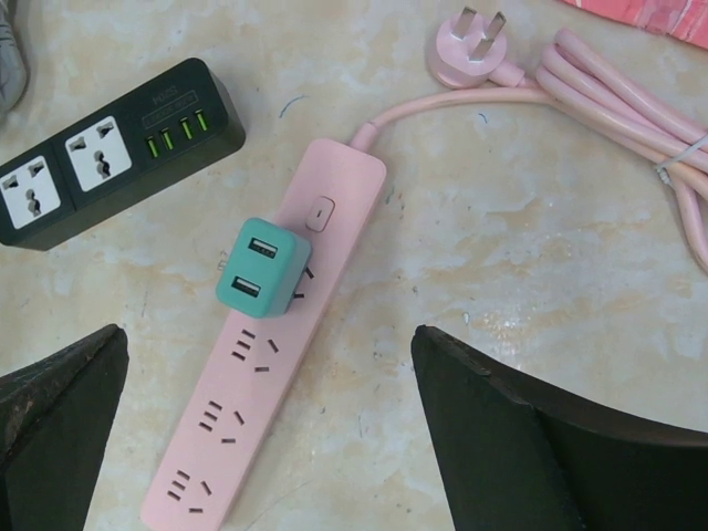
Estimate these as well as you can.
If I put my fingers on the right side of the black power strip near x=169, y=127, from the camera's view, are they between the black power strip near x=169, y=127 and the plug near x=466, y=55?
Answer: yes
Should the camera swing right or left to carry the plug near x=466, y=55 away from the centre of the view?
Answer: left
